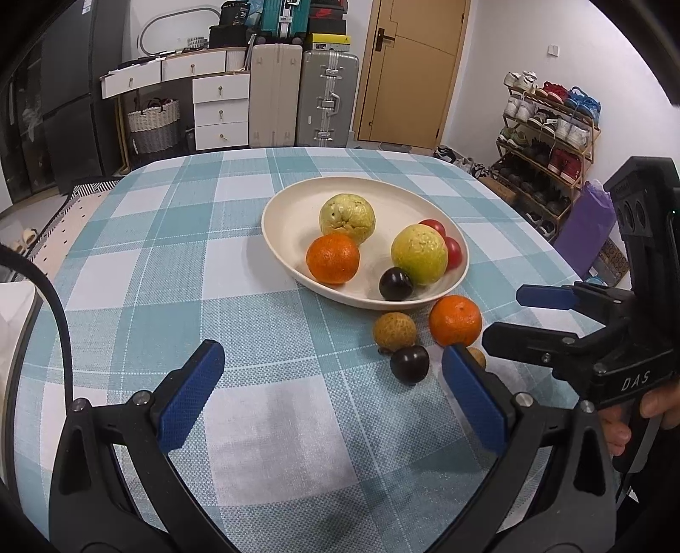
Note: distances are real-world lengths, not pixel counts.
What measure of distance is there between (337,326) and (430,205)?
188 mm

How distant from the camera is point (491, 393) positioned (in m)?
0.07

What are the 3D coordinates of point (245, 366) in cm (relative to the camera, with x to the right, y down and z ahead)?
(-5.5, 6.4, 15.2)

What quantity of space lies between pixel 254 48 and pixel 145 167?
1.27 m

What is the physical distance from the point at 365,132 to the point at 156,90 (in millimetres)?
1827

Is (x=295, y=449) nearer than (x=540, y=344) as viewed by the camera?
No

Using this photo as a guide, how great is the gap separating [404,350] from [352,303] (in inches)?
1.84

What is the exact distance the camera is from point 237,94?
122.5 cm

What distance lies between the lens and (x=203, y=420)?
0.12 metres

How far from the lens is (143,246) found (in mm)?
218

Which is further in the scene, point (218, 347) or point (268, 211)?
point (268, 211)

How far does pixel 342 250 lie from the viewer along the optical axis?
19.0 cm

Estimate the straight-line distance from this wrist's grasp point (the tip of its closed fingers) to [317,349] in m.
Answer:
0.04

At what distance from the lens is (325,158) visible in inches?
16.89

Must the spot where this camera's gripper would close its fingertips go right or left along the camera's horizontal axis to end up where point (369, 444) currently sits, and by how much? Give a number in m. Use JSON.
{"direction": "right", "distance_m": 0.021}

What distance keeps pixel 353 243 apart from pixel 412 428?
0.14 m

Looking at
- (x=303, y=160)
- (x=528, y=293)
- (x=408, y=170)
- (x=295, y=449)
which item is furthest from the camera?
(x=408, y=170)

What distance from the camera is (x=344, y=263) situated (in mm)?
190

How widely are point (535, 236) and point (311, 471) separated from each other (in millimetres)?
452

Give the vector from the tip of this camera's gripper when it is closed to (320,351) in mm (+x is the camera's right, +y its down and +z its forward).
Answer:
(-8, 22, 38)

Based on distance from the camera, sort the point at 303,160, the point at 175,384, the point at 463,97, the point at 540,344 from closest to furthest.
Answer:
the point at 175,384
the point at 540,344
the point at 303,160
the point at 463,97

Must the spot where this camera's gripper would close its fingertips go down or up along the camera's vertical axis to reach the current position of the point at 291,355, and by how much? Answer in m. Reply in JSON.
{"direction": "down", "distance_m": 0.024}

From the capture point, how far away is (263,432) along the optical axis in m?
0.12

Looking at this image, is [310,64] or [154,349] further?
[310,64]

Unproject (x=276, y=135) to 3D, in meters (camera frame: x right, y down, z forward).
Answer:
(-0.360, -0.832, 1.492)

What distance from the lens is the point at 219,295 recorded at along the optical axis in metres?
0.19

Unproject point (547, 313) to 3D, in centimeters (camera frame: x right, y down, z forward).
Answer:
(23.9, 5.2, 21.4)
